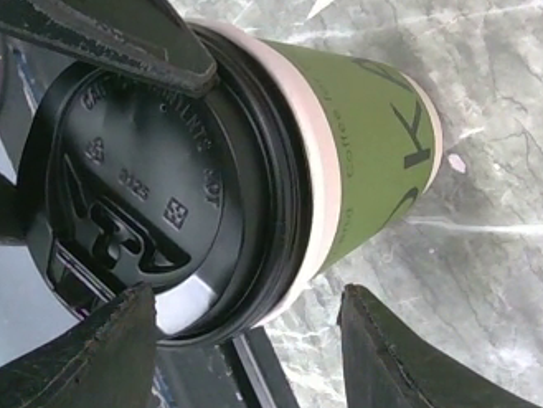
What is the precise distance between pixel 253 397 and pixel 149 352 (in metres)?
0.229

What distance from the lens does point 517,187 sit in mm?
238

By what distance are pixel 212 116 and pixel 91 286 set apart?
60mm

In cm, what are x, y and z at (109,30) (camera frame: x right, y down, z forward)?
(-3.2, -3.4, 12.7)

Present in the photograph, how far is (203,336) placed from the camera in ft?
0.555

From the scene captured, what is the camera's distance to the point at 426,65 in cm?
25.1

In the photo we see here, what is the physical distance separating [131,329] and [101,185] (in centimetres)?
6.2

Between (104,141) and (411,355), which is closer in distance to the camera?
(411,355)

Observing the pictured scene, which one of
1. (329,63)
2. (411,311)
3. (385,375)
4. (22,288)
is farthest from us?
(22,288)

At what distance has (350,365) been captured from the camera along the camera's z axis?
13.0 cm

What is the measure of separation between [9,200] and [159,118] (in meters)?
0.064

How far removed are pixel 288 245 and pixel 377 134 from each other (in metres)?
0.048

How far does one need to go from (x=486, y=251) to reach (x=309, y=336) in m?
0.102

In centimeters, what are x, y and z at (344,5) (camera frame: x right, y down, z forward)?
(3.0, -8.1, 26.8)

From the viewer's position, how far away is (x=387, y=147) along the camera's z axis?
19.1cm

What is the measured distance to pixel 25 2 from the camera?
0.377 feet

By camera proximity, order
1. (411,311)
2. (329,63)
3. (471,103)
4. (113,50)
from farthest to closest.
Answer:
(411,311) > (471,103) > (329,63) > (113,50)

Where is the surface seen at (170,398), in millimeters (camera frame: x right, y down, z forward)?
(-61, 119, 393)

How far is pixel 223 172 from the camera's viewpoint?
15.2 cm

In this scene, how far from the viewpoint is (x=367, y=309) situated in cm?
12.4

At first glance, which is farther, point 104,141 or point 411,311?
point 411,311

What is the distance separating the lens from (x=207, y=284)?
0.160 meters

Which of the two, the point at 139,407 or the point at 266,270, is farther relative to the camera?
the point at 266,270
